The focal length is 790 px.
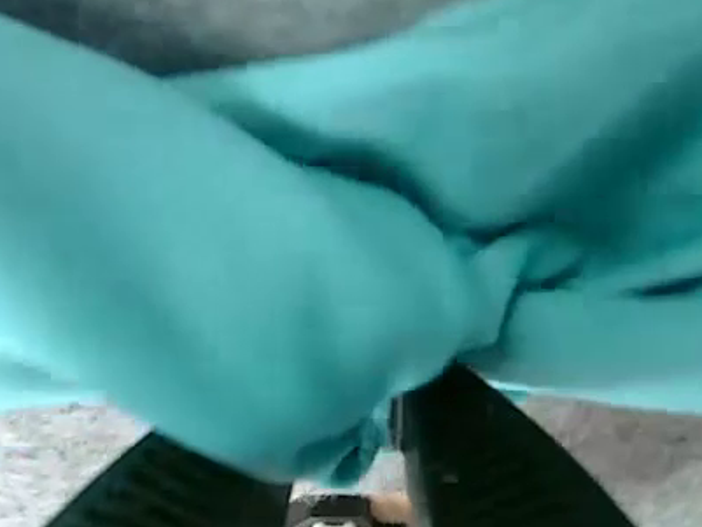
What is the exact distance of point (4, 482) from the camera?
0.600 feet

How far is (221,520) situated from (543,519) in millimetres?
35

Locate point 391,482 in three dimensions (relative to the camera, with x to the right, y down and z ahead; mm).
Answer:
(10, 52, 195)

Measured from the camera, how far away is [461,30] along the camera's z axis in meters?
0.09

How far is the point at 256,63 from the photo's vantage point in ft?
0.31

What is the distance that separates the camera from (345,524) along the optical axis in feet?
0.68

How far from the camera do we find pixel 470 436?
0.10 m

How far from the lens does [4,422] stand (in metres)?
0.16

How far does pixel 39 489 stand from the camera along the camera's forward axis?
0.19 meters

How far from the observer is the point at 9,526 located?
204 mm

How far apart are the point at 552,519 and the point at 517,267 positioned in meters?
0.04

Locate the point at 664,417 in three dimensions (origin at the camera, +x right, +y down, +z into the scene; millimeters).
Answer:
(66, 32, 170)

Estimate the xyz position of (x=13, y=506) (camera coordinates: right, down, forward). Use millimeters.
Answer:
(-80, 57, 194)

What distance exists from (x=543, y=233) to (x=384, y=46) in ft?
0.14

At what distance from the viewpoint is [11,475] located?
18.0cm
